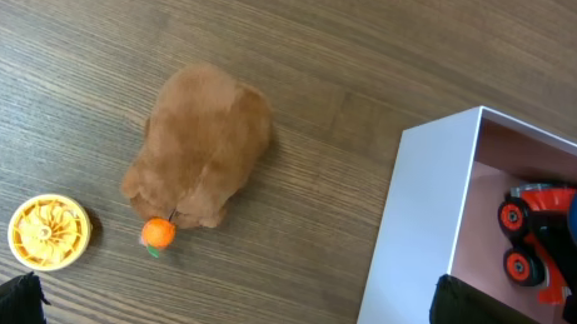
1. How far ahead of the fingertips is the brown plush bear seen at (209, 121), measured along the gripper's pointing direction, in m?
The forward offset of the brown plush bear seen at (209, 121) from the gripper's fingertips along the tool axis is 0.150 m.
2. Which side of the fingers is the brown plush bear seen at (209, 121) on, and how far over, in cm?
To line the gripper up with the brown plush bear seen at (209, 121), it needs to move 1.7 cm to the left.
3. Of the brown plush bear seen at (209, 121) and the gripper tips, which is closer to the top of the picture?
The brown plush bear seen at (209, 121) is closer to the top edge than the gripper tips.
